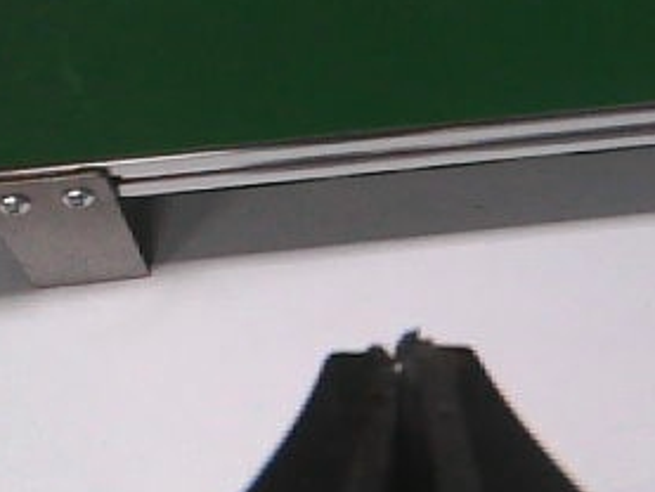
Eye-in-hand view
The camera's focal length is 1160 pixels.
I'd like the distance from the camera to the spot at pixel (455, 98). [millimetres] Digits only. 299
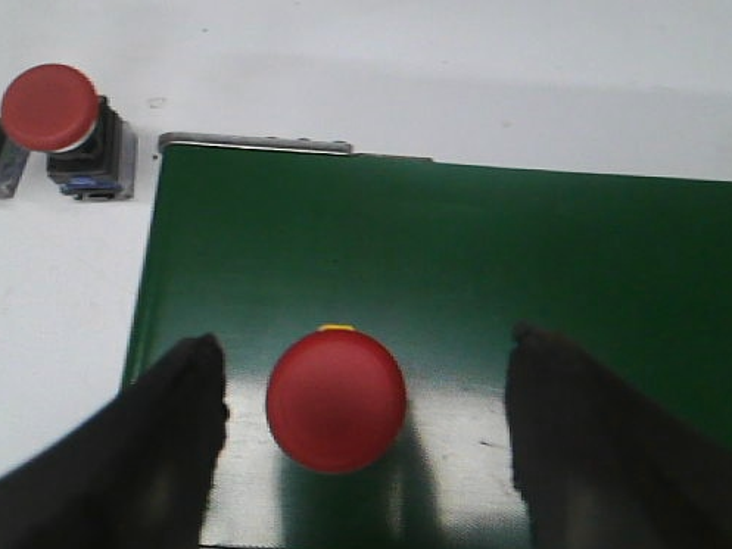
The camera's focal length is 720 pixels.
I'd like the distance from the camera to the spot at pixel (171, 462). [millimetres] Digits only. 87
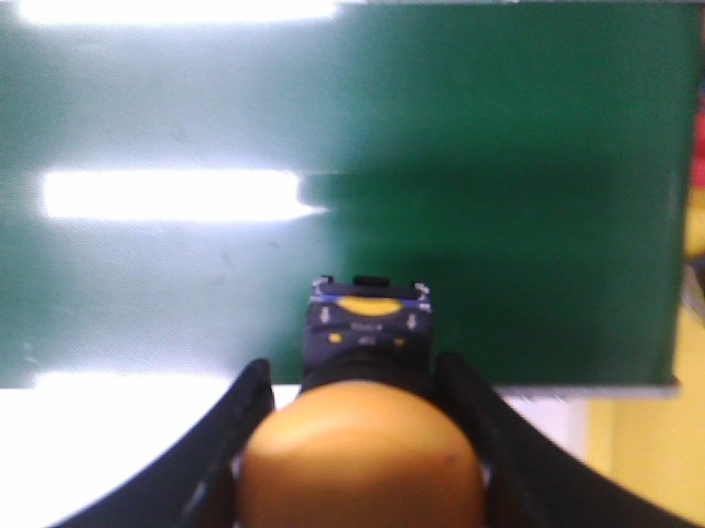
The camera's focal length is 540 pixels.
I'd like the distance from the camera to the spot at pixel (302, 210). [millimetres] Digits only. 207
